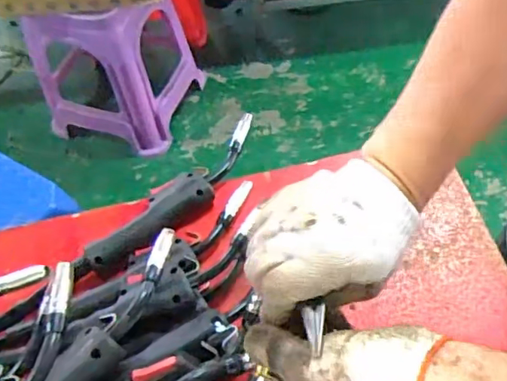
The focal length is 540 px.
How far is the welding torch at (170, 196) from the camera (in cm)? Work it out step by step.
Opposite edges: (84, 259), (252, 119)
True size ≈ 25.9 cm
Size in pixels = √((252 - 84)² + (259 - 119)²) = 219 px
Depth = focal length · true size / size in pixels = 540 · 25.9 / 219 = 63.9 cm
